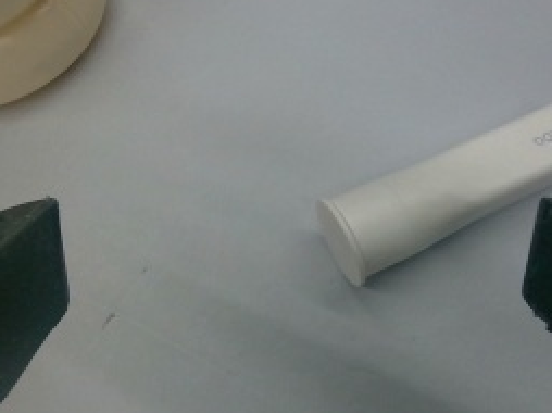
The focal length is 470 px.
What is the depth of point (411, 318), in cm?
13.2
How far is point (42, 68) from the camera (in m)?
0.178
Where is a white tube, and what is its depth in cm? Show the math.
Pixel: (470, 179)
Edge pixels: (456, 146), (491, 214)
Span in the image = √((491 - 456)² + (214 - 146)²) = 76 px
Real span ≈ 2.0 cm
Distance from the camera = focal length · real span / span in the image = 470 · 2.0 / 76 = 12.4 cm
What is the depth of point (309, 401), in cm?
12.6
